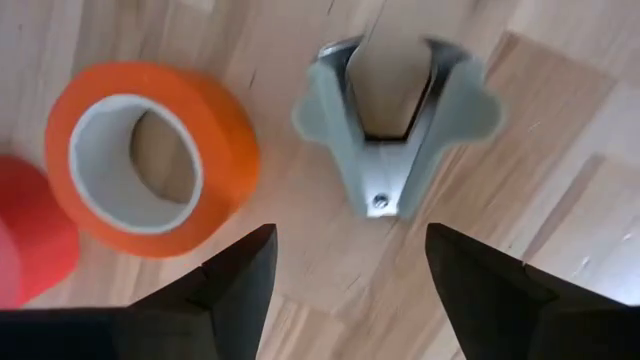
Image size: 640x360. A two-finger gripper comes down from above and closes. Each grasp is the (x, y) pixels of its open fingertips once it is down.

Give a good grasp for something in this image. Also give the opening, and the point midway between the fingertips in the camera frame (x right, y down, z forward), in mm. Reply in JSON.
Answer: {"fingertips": [[300, 176], [500, 53]], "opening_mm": 74, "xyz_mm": [22, -20, 106]}

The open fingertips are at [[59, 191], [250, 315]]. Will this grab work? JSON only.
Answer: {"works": false, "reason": "slips"}

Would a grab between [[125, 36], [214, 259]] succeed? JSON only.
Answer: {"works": true}

